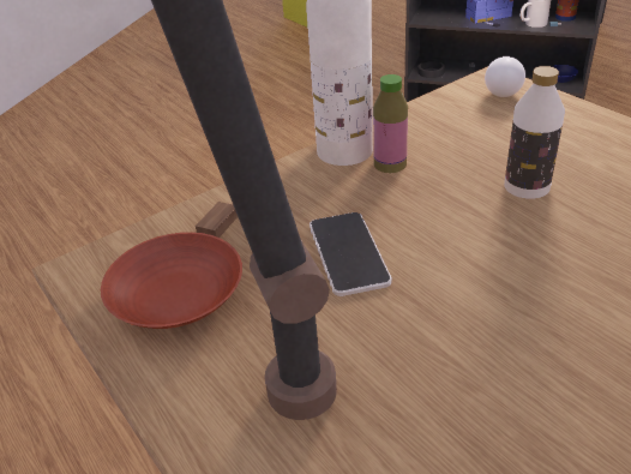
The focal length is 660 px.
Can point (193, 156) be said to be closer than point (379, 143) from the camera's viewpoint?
No

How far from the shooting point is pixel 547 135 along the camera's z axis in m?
0.84

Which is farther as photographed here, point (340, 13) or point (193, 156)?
point (193, 156)

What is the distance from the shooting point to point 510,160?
2.933 ft

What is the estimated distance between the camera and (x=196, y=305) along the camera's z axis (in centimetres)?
77.3

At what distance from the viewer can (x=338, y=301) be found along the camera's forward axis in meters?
0.77

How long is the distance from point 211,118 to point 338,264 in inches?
15.67

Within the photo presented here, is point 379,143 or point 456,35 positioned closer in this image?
point 379,143

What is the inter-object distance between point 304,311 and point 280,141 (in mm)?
2374

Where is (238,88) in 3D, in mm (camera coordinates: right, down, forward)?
(-51, -98, 432)

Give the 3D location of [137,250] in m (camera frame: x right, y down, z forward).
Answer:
(-0.223, 0.017, 0.820)

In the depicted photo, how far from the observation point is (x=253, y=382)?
682mm

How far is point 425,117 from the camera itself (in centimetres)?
110.4

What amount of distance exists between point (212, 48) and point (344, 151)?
58.8 centimetres

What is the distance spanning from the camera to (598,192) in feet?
2.97

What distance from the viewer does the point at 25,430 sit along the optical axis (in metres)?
1.75

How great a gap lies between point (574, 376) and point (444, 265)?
0.677 feet
